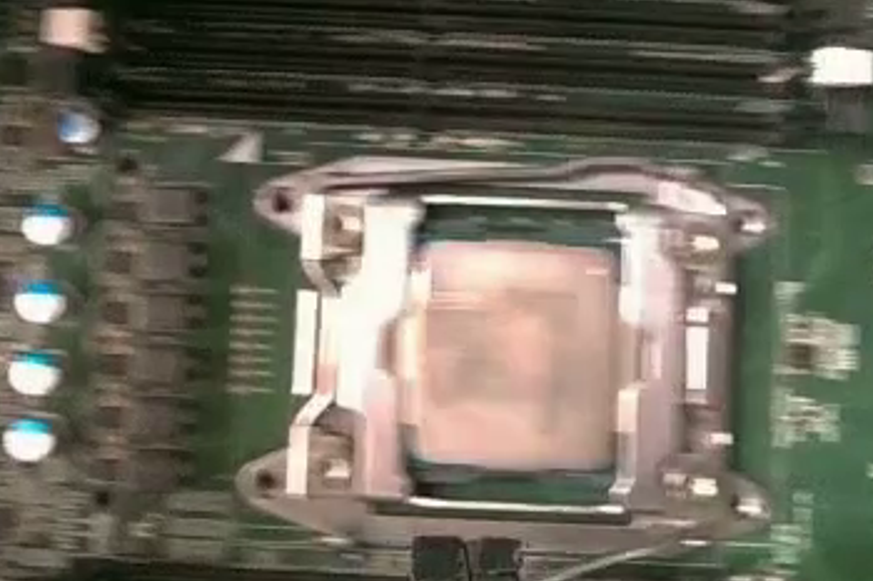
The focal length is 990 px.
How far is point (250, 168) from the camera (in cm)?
20.1
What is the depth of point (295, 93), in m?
0.201
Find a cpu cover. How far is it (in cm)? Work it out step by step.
Position in the image: (357, 337)
Opposite edges: (297, 346), (728, 361)
Size in the image = sqrt((728 - 297)^2 + (361 - 346)^2) = 431 px
True size ≈ 8.4 cm
Depth = focal length * true size / size in the image = 990 * 8.4 / 431 = 19.3 cm
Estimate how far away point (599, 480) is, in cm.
19.0
